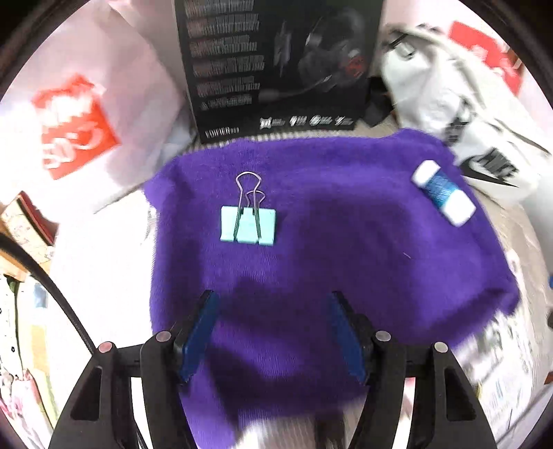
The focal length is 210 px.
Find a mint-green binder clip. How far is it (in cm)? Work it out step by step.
Location: (242, 225)
Edges: (223, 206), (273, 209)
Size in the image = √((273 - 223)² + (209 - 206)²) = 50 px
True size ≈ 3.8 cm
Distance from the camera = focal length · true size / size in the image = 210 · 3.8 / 50 = 16.0 cm
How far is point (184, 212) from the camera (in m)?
0.17
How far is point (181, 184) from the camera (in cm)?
16.6
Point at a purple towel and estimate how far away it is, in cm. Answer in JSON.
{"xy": [358, 229], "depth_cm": 17.1}
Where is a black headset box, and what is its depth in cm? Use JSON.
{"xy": [283, 66], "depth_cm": 15.6}
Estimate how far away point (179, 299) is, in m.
0.14
